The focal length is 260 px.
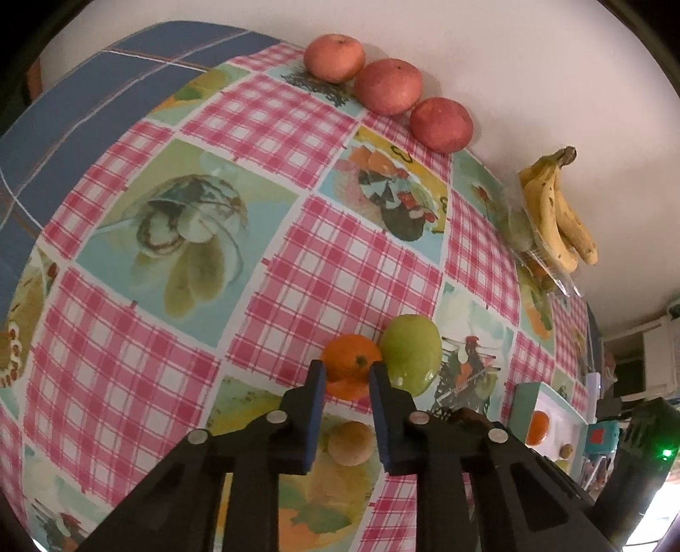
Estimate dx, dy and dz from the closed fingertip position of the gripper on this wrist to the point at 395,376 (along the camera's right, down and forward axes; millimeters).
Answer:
(28, 7, 5)

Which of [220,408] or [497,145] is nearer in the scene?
[220,408]

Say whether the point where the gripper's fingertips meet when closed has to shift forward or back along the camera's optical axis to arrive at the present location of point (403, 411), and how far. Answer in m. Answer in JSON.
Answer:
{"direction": "back", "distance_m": 0.047}

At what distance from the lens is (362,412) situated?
0.150 m

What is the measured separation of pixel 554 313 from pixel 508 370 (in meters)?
0.187

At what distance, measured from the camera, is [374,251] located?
182 millimetres

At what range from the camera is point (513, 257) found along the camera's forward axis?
0.918ft

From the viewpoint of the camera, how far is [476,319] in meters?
0.211

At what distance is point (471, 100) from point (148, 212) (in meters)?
0.394

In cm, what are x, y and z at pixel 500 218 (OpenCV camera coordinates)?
(20.1, -10.4, 28.3)

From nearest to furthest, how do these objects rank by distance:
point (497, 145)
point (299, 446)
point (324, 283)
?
1. point (299, 446)
2. point (324, 283)
3. point (497, 145)

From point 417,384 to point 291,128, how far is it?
21.1 centimetres

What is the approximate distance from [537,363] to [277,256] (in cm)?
30.8

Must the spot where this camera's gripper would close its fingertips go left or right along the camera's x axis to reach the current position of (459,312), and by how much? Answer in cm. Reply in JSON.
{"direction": "right", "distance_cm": 9.7}

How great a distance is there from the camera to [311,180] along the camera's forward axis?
0.174 m

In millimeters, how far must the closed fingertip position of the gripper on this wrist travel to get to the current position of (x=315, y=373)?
30

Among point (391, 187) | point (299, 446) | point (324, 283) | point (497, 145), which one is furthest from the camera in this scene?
point (497, 145)

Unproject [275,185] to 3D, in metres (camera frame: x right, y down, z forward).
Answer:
(-0.047, -0.077, 0.162)

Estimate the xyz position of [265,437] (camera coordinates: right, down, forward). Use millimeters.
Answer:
(-23, 41, 67)

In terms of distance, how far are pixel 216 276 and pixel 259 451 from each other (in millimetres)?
103

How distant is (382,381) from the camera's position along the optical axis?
10.1 cm

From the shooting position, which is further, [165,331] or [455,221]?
[455,221]

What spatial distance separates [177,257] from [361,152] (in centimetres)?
17.1

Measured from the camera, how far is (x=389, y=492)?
141mm

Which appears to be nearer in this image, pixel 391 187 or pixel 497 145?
pixel 391 187

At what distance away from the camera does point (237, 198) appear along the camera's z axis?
0.149 m

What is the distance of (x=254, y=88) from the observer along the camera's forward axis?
0.176 metres
